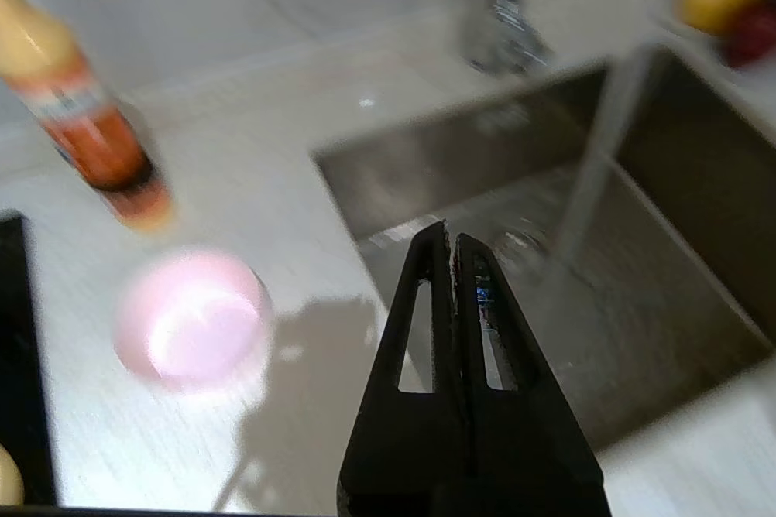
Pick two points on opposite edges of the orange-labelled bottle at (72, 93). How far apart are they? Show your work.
True size ≈ 5.6 cm
Edges: (39, 121), (94, 76)
Apparent size = √((94 - 39)² + (121 - 76)²) = 71 px
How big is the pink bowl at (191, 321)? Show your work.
True size ≈ 12.4 cm
Edges: (167, 386), (217, 252)
Apparent size = √((217 - 167)² + (386 - 252)²) = 143 px
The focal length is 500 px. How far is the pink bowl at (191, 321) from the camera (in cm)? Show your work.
Distance from the camera = focal length · true size / apparent size = 500 · 12.4 / 143 = 43.4 cm
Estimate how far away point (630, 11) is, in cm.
72.3
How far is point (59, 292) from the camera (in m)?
0.47
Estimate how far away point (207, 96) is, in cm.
58.9
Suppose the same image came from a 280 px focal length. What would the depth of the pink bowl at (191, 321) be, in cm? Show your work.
Distance from the camera = focal length · true size / apparent size = 280 · 12.4 / 143 = 24.3 cm
